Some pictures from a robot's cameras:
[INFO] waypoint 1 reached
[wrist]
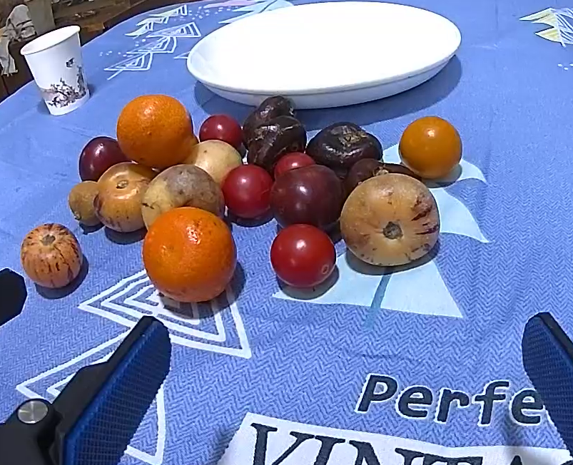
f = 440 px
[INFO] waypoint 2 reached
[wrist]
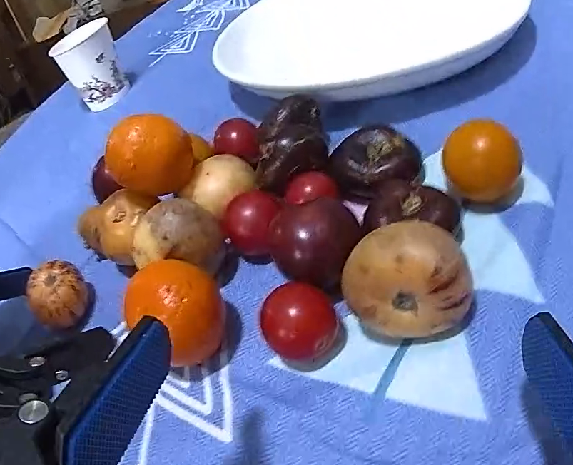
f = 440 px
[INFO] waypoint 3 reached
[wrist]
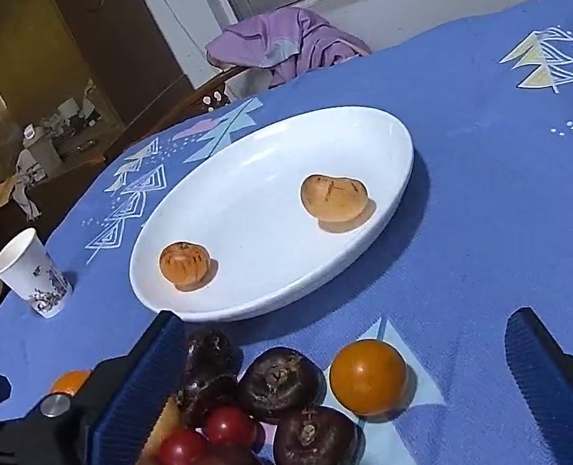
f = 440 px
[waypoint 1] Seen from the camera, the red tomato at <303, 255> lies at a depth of 20.1 cm.
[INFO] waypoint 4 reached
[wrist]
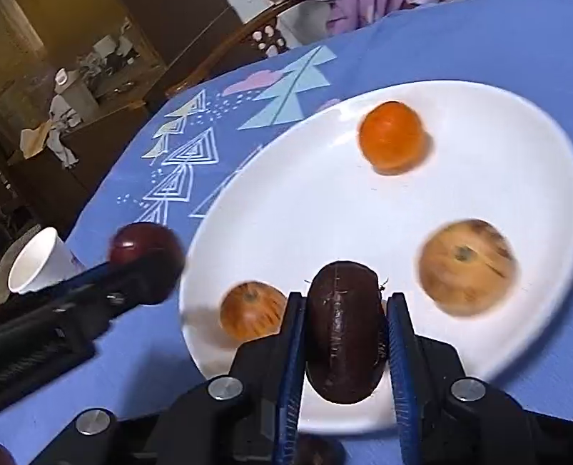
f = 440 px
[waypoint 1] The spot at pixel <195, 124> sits 35.6 cm from the camera.
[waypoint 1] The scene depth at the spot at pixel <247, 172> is 25.0 cm.
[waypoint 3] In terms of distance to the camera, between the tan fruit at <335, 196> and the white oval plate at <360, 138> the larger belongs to the white oval plate.
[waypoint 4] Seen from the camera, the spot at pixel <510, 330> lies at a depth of 17.1 cm.
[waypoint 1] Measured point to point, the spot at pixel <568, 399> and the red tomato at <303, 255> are 13.8 cm apart.
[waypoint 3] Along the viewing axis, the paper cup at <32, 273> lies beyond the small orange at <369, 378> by 23.1 cm.
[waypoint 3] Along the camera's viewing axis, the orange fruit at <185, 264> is 33.3 cm out.
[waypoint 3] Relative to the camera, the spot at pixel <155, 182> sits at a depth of 59.3 cm.
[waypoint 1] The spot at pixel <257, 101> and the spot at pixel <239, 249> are 13.4 cm apart.
